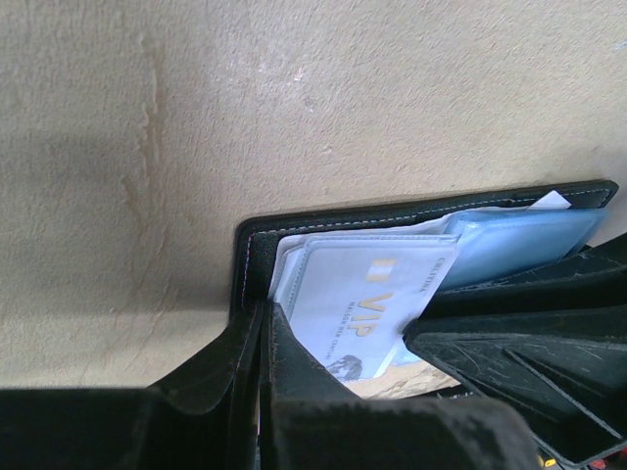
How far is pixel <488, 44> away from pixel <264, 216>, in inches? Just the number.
2.9

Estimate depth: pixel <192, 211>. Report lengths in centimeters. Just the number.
10.9

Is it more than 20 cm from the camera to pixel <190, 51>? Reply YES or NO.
NO

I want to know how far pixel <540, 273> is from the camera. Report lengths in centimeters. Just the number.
17.6

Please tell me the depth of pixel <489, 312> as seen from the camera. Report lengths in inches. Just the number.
6.9

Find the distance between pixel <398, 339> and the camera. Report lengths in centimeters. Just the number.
18.1

